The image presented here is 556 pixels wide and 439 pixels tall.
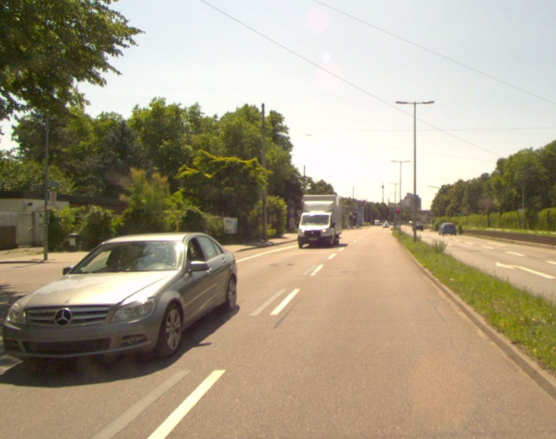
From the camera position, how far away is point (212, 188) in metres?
34.9

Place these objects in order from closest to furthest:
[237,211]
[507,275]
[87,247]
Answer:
[507,275]
[87,247]
[237,211]

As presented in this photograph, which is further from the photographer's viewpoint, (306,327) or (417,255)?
(417,255)

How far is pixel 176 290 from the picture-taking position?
6.57 m

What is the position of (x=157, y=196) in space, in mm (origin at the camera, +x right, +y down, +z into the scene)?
(-6362, -1266, 28890)

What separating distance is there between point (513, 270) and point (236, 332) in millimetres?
11081

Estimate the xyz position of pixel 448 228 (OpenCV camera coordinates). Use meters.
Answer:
(19.27, 0.99, 51.28)

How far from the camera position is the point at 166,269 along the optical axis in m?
7.66

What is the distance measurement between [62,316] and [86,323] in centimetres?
29

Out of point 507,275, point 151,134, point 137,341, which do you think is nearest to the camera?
point 137,341

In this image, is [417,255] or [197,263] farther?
[417,255]

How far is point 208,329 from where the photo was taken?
26.1 ft

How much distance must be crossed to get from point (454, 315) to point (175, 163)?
240 feet

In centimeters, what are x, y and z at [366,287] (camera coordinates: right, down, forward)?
(233, 173, 1196)

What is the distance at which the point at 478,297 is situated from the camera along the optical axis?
8635 mm

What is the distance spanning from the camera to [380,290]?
11502 mm

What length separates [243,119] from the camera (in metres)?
76.7

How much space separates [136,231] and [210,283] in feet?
70.9

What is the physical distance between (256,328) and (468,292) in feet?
14.6

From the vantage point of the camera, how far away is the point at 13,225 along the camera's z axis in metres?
30.5

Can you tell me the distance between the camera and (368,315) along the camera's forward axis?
27.9 ft

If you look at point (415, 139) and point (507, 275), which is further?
point (415, 139)

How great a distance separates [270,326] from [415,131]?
23.2 metres
